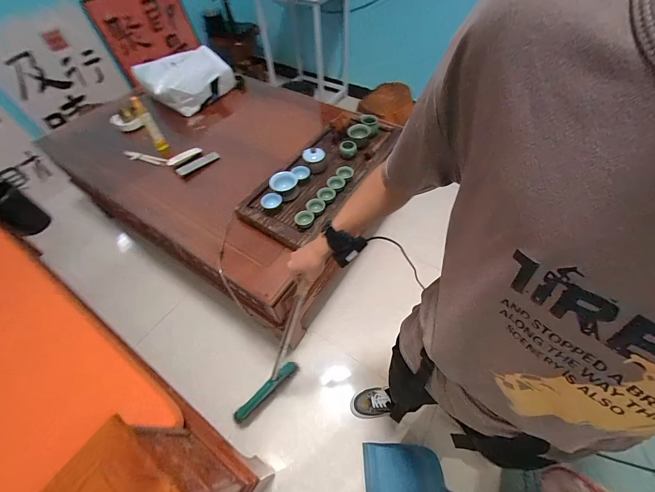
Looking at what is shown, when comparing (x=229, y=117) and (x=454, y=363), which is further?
(x=229, y=117)

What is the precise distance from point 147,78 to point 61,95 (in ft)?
2.206

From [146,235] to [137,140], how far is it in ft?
1.574

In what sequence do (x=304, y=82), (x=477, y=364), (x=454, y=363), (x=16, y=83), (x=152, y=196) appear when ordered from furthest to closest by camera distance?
(x=304, y=82) → (x=16, y=83) → (x=152, y=196) → (x=454, y=363) → (x=477, y=364)

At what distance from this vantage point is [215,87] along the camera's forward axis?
55.64 inches

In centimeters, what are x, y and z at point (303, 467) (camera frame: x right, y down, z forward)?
(-8.6, 79.7, 101.5)

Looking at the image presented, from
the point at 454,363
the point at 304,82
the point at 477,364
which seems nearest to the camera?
the point at 477,364

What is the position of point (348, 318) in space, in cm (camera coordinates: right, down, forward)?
(9.2, 31.7, 122.4)

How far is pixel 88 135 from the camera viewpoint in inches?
51.34

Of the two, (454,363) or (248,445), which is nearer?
(454,363)

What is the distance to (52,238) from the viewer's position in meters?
1.467

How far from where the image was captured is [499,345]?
27.6cm

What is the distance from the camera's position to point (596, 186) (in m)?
0.161

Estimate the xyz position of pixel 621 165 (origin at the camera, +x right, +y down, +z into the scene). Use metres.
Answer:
(0.157, -0.043, 0.150)

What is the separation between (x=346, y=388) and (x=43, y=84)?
7.295 feet

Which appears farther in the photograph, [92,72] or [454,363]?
[92,72]

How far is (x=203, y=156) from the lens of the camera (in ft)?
3.898

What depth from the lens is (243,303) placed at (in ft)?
3.066

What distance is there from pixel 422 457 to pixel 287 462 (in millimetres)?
477

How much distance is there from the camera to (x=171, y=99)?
128.4 centimetres

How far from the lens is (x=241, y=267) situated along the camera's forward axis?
2.914 feet

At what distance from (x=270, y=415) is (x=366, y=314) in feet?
1.796

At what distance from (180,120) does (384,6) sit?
1568mm
